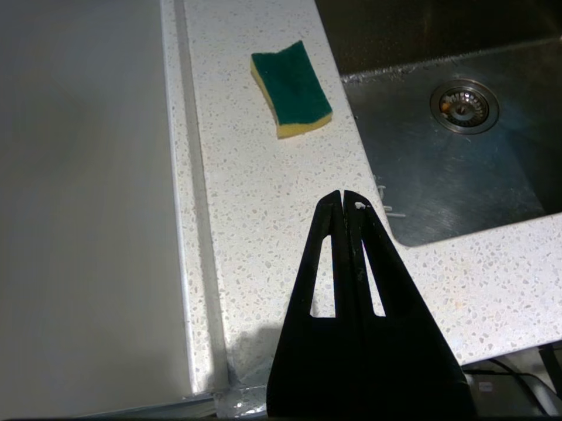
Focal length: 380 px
I'm about to grab the sponge at (284, 75). How wide is it, in cm? Answer in a sentence.

The estimated width of the sponge at (284, 75) is 5.5 cm.

